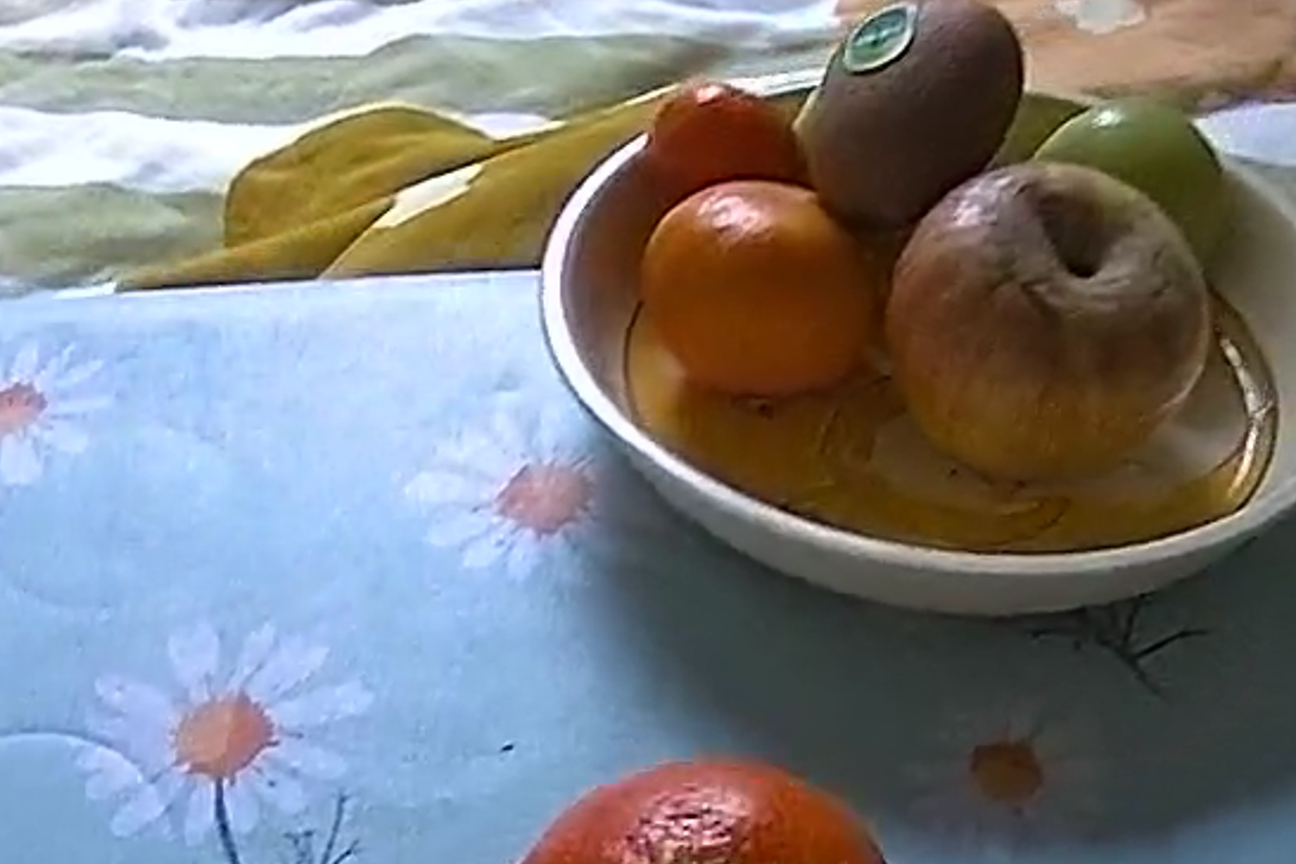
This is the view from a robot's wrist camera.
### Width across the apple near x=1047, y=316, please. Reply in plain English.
Best guess: 7.3 cm.

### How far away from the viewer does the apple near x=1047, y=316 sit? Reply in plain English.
Looks like 35.9 cm.

